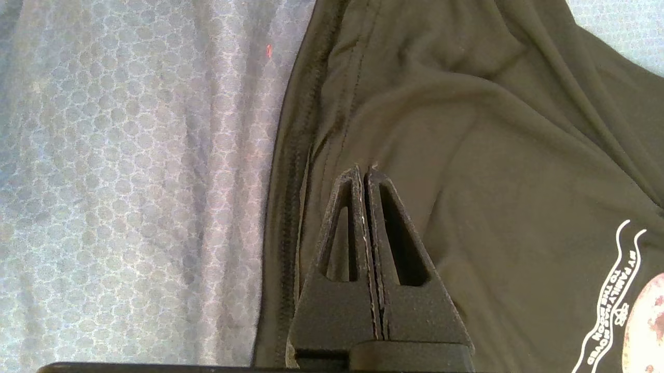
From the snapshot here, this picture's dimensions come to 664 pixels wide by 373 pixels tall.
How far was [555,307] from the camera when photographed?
0.860 ft

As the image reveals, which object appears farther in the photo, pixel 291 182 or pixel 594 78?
pixel 594 78

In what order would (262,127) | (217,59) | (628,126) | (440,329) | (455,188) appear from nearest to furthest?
(440,329)
(217,59)
(262,127)
(455,188)
(628,126)

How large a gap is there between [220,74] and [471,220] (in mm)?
172

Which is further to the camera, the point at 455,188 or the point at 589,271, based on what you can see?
the point at 589,271

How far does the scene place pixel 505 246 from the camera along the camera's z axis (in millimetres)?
234

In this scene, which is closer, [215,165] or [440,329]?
[440,329]

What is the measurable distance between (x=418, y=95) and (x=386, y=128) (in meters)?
0.025

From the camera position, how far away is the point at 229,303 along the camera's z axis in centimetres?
15.4

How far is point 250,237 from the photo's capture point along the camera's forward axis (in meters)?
0.168

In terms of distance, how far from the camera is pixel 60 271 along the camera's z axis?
5.78 inches

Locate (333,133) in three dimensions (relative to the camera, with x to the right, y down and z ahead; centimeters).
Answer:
(0.1, -3.0, 16.9)

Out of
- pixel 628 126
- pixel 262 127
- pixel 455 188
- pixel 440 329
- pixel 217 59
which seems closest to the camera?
pixel 440 329

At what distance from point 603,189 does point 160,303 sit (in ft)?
1.046

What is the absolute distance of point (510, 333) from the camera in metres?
0.246

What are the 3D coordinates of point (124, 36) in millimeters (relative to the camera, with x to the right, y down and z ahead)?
(-90, -68, 145)

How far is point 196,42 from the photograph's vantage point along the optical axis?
0.495 feet

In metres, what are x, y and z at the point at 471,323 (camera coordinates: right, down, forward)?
(0.095, 0.089, 0.230)

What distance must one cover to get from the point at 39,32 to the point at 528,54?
0.879ft

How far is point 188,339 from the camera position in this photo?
0.554ft

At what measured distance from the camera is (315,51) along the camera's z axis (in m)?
0.168

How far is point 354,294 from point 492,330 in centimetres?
20.4
